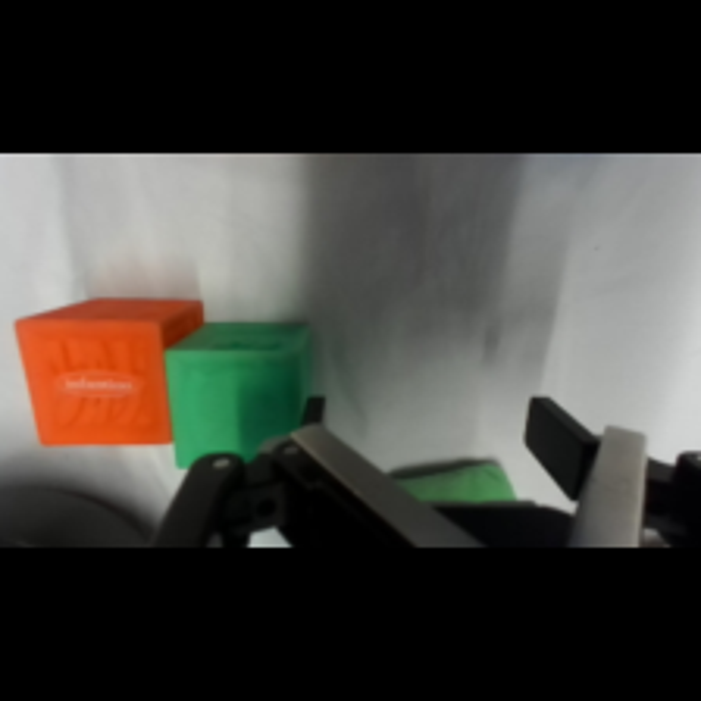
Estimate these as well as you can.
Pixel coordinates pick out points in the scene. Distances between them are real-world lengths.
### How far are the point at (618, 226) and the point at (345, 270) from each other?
Around 13.9 centimeters, point to point.

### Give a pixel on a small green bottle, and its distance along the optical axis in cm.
I don't see a small green bottle.

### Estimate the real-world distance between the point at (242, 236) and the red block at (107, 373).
I'd say 8.5 centimeters.

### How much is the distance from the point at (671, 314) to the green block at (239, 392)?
~22.7 centimeters

